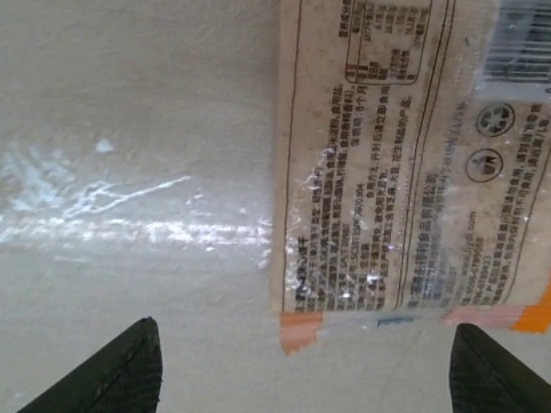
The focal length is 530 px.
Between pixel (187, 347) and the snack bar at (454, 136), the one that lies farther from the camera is pixel (187, 347).
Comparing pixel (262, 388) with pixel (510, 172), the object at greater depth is pixel (262, 388).
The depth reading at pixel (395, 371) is 15.3 cm.
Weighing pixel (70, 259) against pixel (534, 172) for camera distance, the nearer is pixel (534, 172).
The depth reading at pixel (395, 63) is 9.9 cm.
